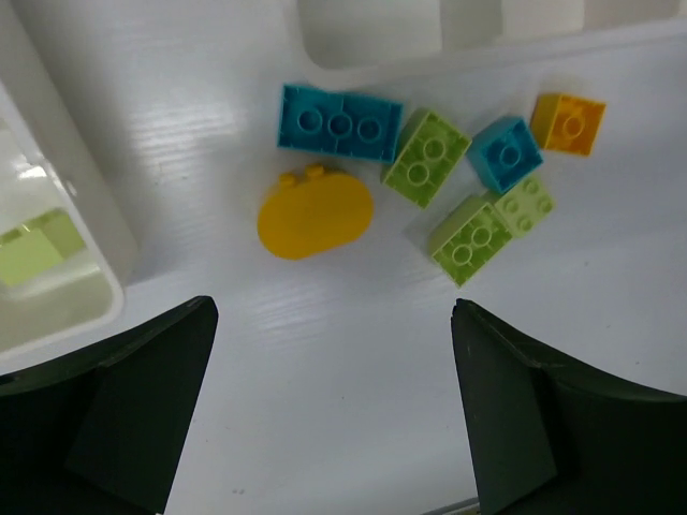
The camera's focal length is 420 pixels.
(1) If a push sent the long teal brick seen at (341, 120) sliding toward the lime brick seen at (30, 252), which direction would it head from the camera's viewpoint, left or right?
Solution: left
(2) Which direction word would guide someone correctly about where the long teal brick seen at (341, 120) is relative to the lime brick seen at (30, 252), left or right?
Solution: right
